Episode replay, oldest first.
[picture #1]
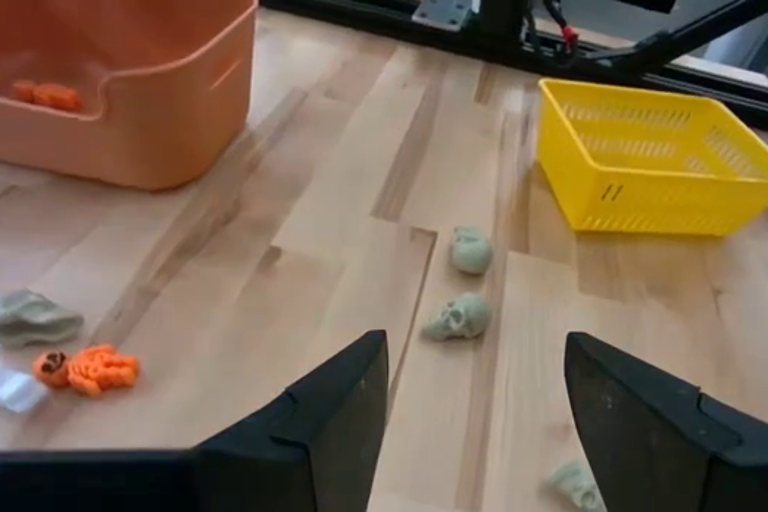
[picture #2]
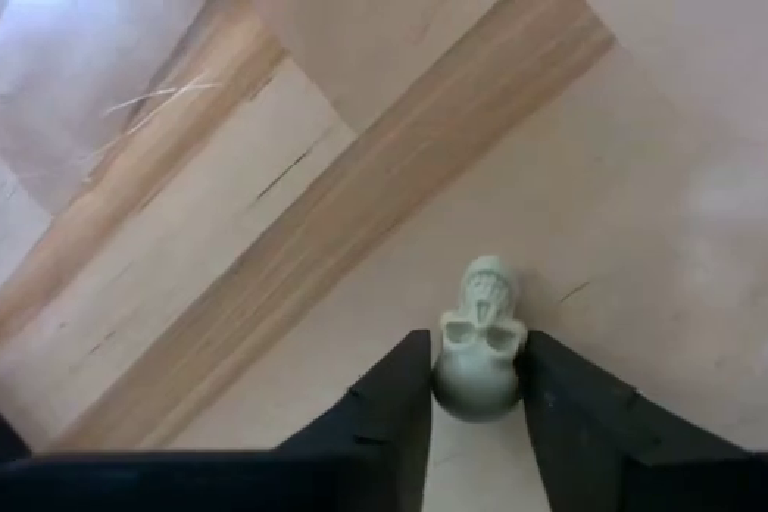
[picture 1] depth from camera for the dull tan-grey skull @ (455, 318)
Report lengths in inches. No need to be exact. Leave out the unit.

9

